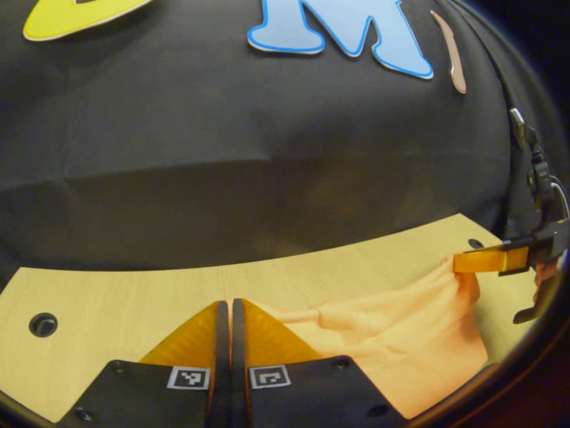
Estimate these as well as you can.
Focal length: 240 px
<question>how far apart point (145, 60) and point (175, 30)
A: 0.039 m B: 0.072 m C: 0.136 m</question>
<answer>B: 0.072 m</answer>
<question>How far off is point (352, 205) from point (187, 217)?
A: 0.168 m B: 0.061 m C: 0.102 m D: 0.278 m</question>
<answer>D: 0.278 m</answer>
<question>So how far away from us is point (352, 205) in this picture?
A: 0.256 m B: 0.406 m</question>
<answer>B: 0.406 m</answer>
